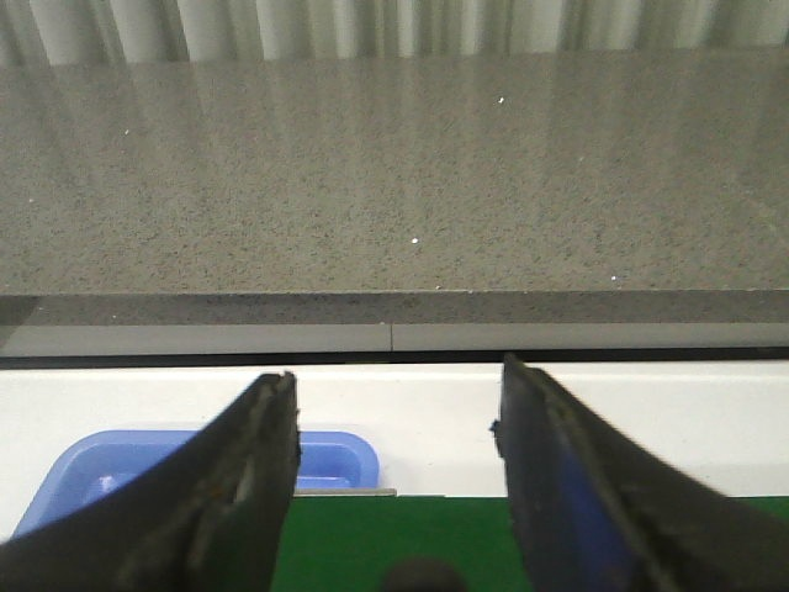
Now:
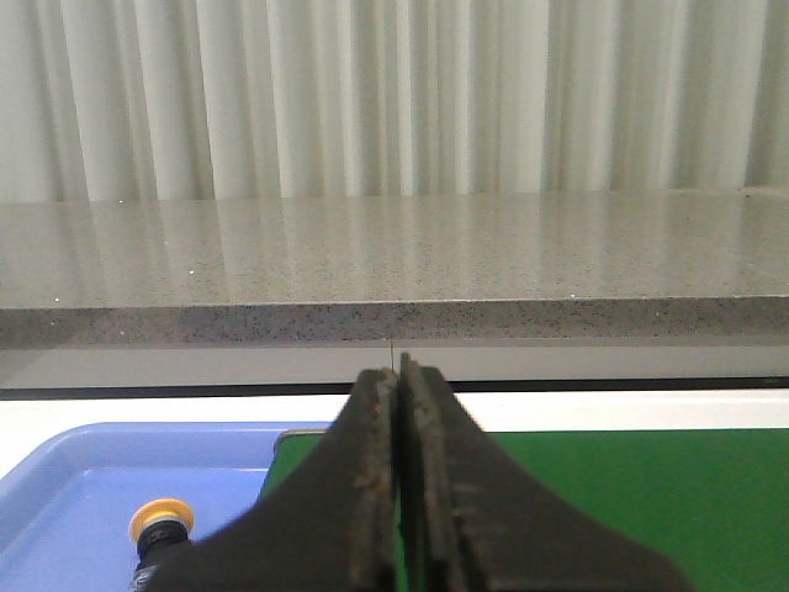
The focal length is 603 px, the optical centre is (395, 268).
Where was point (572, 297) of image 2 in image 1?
[579, 288]
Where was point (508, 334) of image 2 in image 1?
[509, 319]
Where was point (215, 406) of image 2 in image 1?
[220, 382]
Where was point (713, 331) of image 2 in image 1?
[718, 317]
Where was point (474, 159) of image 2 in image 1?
[483, 17]
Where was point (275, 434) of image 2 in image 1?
hidden
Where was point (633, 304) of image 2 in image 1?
[640, 296]
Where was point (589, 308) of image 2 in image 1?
[595, 300]
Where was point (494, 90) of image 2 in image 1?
out of view
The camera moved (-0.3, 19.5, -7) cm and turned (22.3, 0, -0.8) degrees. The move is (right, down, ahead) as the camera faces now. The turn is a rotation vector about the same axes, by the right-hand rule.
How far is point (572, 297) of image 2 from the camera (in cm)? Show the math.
Match in image 1: (579, 288)
Lens distortion: small
Without the rotation = (579, 288) rotated by (-22.3, 0, 0.8) degrees = (595, 542)
Shift in y = 542 - 297 = 245 px
Pixels from centre = 542 - 268 = 274 px
Depth = (focal length · move down - pixels from centre · move ahead) / shift = (603 · 19.5 - 274 · (-7)) / 245 = (11758.5 - (-1918)) / 245 = 13676.5 / 245 = 55.8 cm
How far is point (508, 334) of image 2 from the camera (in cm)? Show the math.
Match in image 1: (509, 319)
Lens distortion: small
Without the rotation = (509, 319) rotated by (-22.3, 0, 0.8) degrees = (520, 579)
Shift in y = 579 - 334 = 245 px
Pixels from centre = 579 - 268 = 311 px
Depth = (focal length · move down - pixels from centre · move ahead) / shift = (603 · 19.5 - 311 · (-7)) / 245 = (11758.5 - (-2177)) / 245 = 13935.5 / 245 = 56.9 cm
